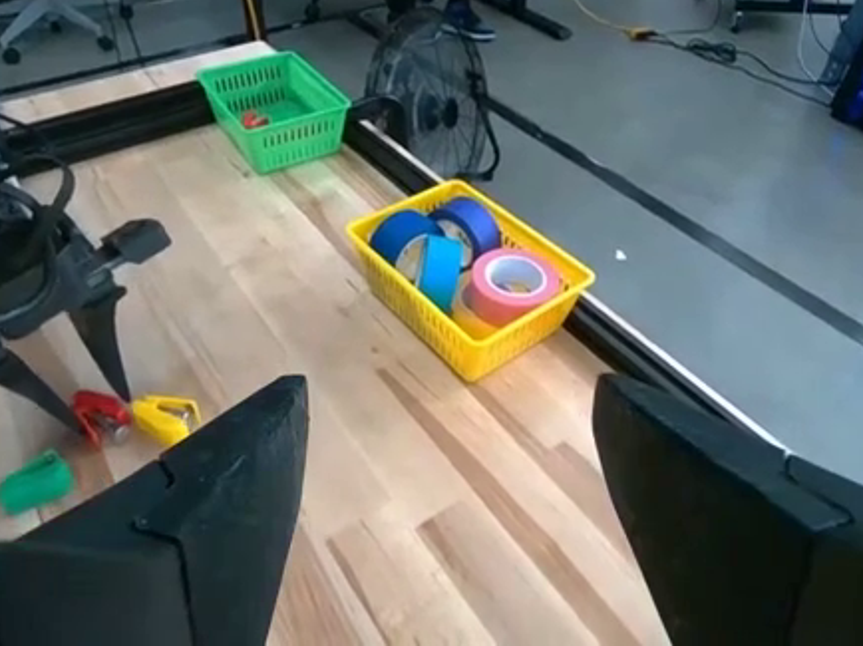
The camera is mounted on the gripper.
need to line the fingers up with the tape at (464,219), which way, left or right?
From what I can see, right.

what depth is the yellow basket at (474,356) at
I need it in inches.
I'd say 16.2 inches.

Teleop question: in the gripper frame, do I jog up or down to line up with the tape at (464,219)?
The gripper should go down.

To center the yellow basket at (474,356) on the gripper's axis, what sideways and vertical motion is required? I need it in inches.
You'd move 1.4 inches right and 5.1 inches down.

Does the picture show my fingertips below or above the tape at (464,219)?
The fingertips appear below the tape at (464,219) in the picture.

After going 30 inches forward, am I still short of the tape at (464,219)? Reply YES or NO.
NO

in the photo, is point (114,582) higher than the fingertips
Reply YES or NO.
NO.

